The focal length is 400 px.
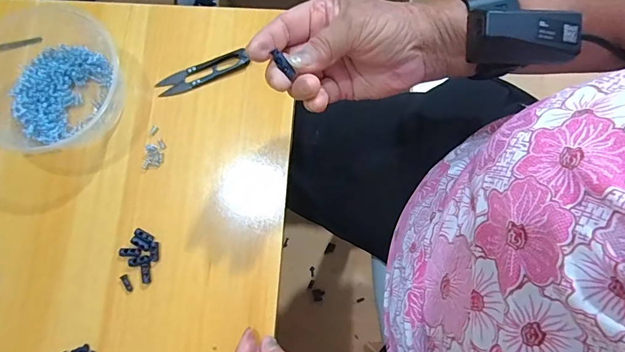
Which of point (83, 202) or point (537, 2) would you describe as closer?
point (537, 2)

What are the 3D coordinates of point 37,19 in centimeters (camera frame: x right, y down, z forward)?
(-30.2, -17.2, 44.7)

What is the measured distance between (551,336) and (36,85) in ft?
1.601

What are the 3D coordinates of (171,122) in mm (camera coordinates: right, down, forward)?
(-146, -55, 420)

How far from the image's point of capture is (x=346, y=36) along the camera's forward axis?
27.9 cm

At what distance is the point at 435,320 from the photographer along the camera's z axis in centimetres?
28.6

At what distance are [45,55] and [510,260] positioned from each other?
468 mm

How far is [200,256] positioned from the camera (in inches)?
15.52

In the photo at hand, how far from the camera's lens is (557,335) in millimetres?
195

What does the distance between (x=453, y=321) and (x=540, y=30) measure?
7.62 inches

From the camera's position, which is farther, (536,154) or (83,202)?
(83,202)

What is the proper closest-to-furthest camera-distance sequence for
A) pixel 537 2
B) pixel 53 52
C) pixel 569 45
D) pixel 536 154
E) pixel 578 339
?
1. pixel 578 339
2. pixel 536 154
3. pixel 569 45
4. pixel 537 2
5. pixel 53 52

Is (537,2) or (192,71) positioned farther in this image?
(192,71)

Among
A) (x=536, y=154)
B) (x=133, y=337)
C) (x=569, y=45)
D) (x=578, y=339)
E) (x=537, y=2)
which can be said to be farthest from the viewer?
(x=133, y=337)

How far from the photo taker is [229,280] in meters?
0.391

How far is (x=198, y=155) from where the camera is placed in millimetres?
417

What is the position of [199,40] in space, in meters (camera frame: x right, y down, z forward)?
(-0.125, -0.149, 0.445)

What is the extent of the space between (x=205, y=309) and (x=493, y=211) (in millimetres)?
279

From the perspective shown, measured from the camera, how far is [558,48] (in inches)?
10.08

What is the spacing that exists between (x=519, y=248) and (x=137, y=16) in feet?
1.442

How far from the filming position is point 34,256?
0.398 m

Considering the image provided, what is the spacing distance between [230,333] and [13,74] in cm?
34.9

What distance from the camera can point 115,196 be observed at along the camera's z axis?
40.6 cm
